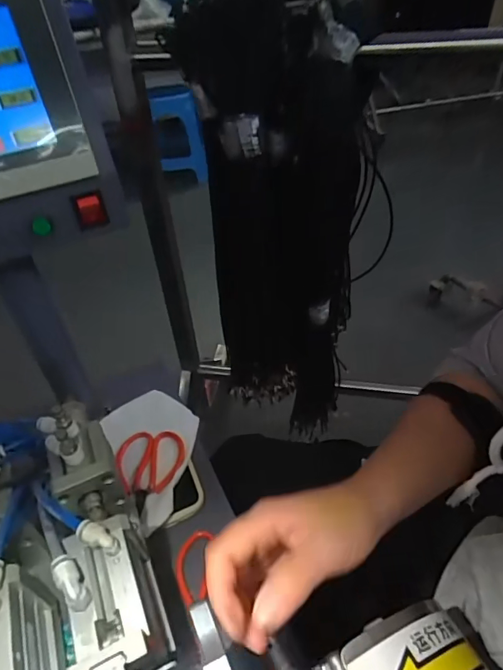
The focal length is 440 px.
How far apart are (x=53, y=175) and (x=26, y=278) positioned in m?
0.11

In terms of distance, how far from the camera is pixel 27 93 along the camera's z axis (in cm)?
31.7

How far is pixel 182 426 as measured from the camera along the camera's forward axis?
540 millimetres

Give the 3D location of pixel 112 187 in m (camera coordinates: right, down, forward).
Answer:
(-0.121, -0.129, 0.385)

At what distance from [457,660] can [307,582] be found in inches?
4.25

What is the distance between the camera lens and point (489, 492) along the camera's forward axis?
13.15 inches

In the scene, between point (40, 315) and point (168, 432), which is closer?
point (40, 315)

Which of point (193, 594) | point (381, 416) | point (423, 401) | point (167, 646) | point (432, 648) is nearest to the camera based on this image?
point (432, 648)

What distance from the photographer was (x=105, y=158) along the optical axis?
1.197ft

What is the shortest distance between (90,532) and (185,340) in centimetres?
107.8

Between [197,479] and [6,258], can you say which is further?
[197,479]

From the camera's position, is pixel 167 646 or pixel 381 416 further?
pixel 381 416

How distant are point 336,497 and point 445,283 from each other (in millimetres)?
1607

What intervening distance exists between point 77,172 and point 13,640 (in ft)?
1.05

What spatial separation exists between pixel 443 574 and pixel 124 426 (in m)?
0.36

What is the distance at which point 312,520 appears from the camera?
260 millimetres

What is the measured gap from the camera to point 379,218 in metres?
1.78

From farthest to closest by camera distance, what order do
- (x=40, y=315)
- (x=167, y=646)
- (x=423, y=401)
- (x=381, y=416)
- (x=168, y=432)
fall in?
(x=381, y=416) > (x=168, y=432) > (x=40, y=315) > (x=423, y=401) > (x=167, y=646)

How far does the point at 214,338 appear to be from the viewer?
2146 mm

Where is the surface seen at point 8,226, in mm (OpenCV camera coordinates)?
(-199, -89, 362)

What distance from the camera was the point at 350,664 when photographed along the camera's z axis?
249mm

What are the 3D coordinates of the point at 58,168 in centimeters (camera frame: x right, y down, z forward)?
(-15.2, -13.2, 34.9)

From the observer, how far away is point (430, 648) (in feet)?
0.84
